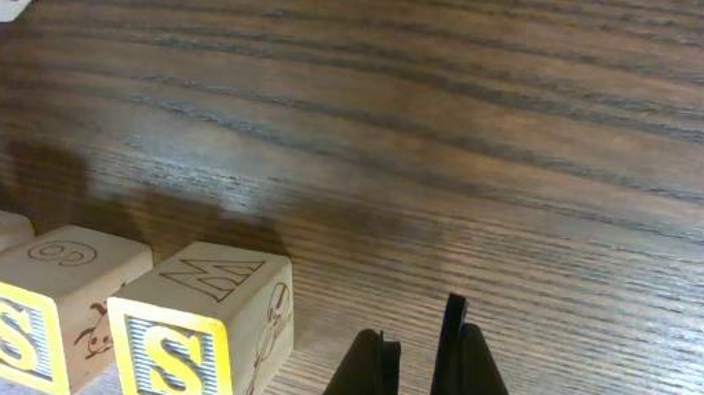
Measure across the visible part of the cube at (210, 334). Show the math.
Physical span ≈ 4.5 cm
Endpoints: (109, 317), (290, 349)
Apparent span = √((290 − 109)² + (349 − 317)²) = 184 px
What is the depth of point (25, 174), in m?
0.135
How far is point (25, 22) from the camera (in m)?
0.119
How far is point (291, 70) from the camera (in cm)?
10.5
